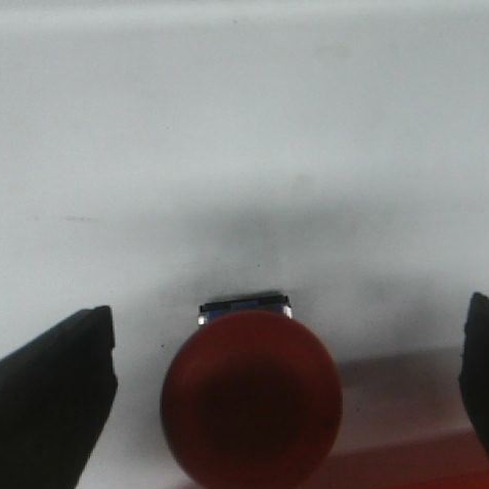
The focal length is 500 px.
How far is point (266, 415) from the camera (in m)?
0.111
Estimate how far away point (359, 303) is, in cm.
18.9
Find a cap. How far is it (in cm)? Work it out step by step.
Position in the image: (252, 400)
Edge pixels: (161, 392), (342, 392)
Size in the image = 342 - 161 = 181 px
Real size ≈ 4.2 cm
Depth = focal length × real size / size in the image = 500 × 4.2 / 181 = 11.6 cm
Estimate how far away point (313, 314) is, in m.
0.187
